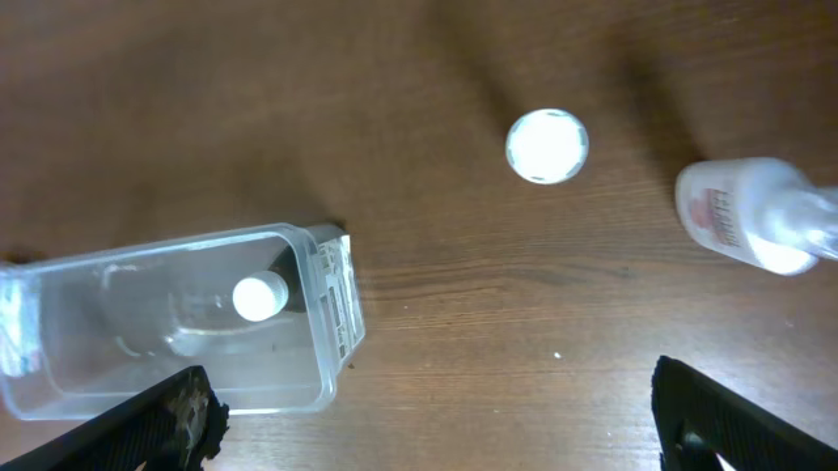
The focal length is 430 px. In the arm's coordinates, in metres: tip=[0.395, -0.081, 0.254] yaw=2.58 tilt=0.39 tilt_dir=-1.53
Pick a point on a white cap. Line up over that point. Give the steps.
White cap: at (259, 292)
Going straight down, the gripper lands at: (488, 242)
Error right in the picture ≈ -0.137 m
Error up in the picture ≈ -0.023 m
Picture right, in the arm's axes = (cos(yaw), sin(yaw)) = (cos(2.58), sin(2.58)) = (-0.846, 0.533)
Picture up, in the arm's axes = (-sin(yaw), cos(yaw)) = (-0.533, -0.846)
Move = error right · picture right + error up · picture up = -0.137 · (-0.846, 0.533) + (-0.023) · (-0.533, -0.846) = (0.128, -0.054) m
Goal = tip + move = (0.395, -0.081) + (0.128, -0.054) = (0.523, -0.135) m
Length of the move = √(0.128² + (-0.054)²) = 0.139 m
Lined up before the move (within 0.02 m)? 0.139 ≥ 0.02, so no
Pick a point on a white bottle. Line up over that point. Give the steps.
White bottle: at (754, 213)
Going straight down, the gripper lands at: (488, 242)
Error right in the picture ≈ 0.140 m
Error up in the picture ≈ 0.033 m
Picture right, in the arm's axes = (cos(yaw), sin(yaw)) = (cos(2.58), sin(2.58)) = (-0.846, 0.533)
Picture up, in the arm's axes = (-sin(yaw), cos(yaw)) = (-0.533, -0.846)
Move = error right · picture right + error up · picture up = 0.140 · (-0.846, 0.533) + 0.033 · (-0.533, -0.846) = (-0.136, 0.047) m
Goal = tip + move = (0.395, -0.081) + (-0.136, 0.047) = (0.259, -0.034) m
Length of the move = √((-0.136)² + 0.047²) = 0.144 m
Lined up before the move (within 0.02 m)? 0.144 ≥ 0.02, so no
